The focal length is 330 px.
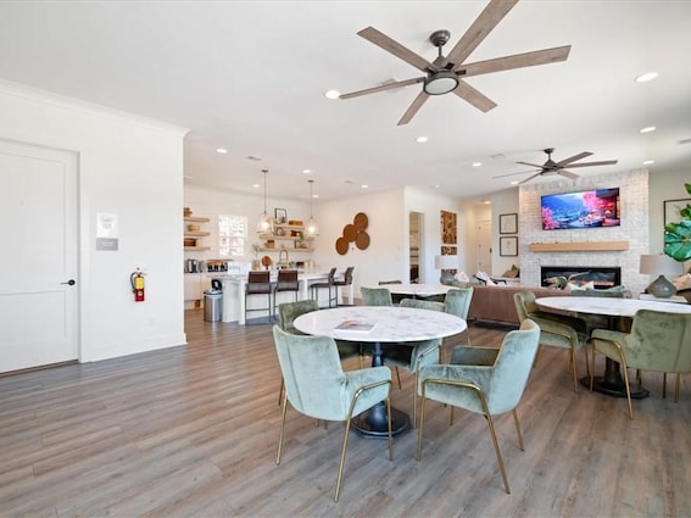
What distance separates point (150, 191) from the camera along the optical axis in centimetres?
419

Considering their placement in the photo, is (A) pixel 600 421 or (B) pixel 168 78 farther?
(B) pixel 168 78

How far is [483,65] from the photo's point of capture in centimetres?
238

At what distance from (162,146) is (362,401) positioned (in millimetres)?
4206

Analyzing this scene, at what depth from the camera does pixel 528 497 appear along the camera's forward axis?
5.67 ft

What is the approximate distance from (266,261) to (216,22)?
7.03 m

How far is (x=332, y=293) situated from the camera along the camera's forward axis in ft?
25.6

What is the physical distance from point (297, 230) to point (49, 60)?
7.36 m

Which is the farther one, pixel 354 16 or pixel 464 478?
pixel 354 16

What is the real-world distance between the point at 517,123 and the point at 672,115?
185 cm

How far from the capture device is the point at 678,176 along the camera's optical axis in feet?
25.3

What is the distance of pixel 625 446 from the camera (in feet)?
7.24

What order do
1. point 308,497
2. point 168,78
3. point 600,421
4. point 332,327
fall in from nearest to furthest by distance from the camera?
point 308,497 → point 332,327 → point 600,421 → point 168,78

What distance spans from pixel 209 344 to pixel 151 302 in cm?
95

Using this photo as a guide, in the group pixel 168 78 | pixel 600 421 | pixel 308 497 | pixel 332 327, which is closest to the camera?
pixel 308 497

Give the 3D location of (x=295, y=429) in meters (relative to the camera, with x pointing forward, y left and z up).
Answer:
(2.37, 0.37, -1.23)

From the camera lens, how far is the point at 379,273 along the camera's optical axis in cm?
897

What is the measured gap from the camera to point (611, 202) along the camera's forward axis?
25.1 ft

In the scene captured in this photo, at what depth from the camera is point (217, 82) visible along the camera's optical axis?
3231 mm

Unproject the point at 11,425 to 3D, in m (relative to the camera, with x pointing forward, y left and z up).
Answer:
(2.29, 2.45, -1.22)

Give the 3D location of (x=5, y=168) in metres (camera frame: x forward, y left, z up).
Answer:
(3.25, 3.54, 0.94)

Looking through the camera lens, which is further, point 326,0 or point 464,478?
point 326,0

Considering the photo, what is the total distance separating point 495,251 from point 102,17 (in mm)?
9903
